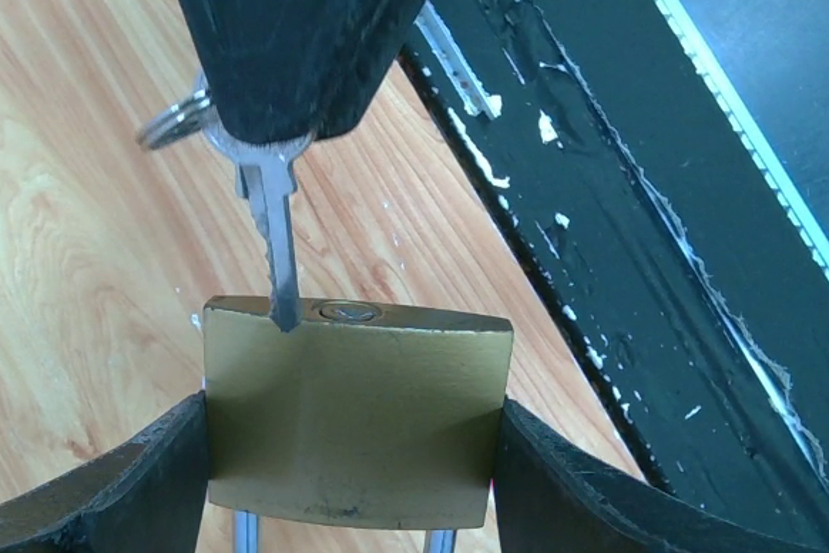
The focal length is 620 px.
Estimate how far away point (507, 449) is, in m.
0.129
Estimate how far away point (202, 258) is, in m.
0.269
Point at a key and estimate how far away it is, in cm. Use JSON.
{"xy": [267, 184], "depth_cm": 9.1}
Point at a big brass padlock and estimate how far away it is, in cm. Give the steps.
Location: (355, 401)
Opposite edges: (207, 400), (498, 427)
Size in pixels = sqrt((498 - 207)^2 + (427 - 400)^2) = 292 px
True size ≈ 6.4 cm
Distance = focal length * true size / size in pixels = 620 * 6.4 / 292 = 13.6 cm
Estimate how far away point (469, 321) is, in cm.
13.4
